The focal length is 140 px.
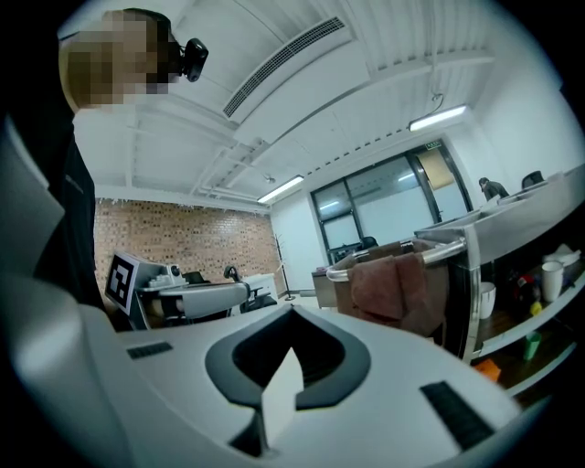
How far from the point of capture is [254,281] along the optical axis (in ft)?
8.62

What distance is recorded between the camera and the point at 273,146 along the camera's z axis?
191.8 cm

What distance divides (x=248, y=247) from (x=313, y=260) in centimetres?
166.4

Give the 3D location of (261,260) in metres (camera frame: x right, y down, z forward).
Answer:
(-0.797, 0.746, 3.556)

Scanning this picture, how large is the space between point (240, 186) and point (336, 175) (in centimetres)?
236.8

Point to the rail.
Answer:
[437, 254]

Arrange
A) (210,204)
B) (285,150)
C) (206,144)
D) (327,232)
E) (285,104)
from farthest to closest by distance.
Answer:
(327,232) → (210,204) → (285,150) → (206,144) → (285,104)

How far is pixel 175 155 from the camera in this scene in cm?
161.1

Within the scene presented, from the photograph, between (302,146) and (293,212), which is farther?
(293,212)

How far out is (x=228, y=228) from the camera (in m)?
3.06

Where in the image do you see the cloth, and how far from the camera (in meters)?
(395, 285), 0.214 meters

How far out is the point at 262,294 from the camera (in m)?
2.06

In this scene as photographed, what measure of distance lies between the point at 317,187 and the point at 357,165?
1182mm

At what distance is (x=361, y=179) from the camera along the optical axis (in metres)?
3.05

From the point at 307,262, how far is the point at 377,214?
2.08 meters

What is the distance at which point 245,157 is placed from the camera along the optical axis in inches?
89.23

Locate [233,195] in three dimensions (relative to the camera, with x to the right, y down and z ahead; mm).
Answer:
(-1343, -863, 2974)

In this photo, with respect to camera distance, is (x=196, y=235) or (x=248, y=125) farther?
(x=196, y=235)

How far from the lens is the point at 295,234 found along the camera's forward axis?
3721 millimetres
